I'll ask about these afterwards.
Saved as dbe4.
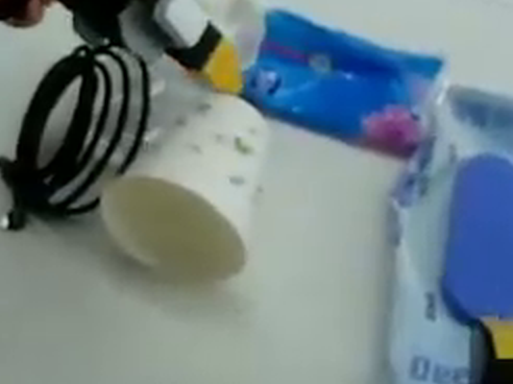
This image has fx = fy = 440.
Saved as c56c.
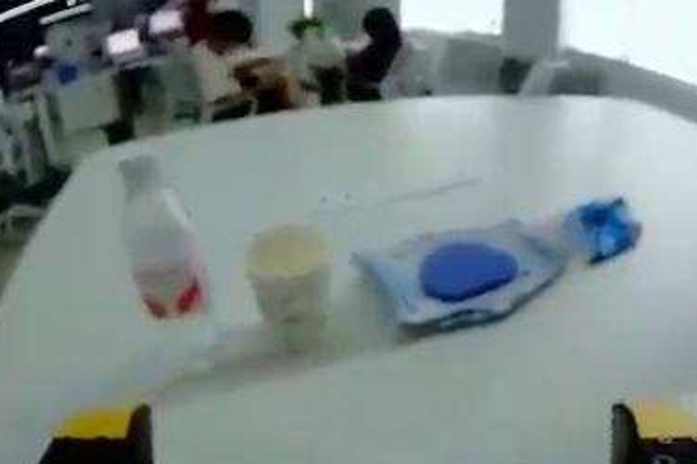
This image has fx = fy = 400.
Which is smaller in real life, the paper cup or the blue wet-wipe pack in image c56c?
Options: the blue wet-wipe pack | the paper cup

the paper cup

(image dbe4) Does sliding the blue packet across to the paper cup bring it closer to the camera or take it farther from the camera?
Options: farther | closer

closer

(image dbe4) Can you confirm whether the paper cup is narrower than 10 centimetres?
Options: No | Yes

Yes

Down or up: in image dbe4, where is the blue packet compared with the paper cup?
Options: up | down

up

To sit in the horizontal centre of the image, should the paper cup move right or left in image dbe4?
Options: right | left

right

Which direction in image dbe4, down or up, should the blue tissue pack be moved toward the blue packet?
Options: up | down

up

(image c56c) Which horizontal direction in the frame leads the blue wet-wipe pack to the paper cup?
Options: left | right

left

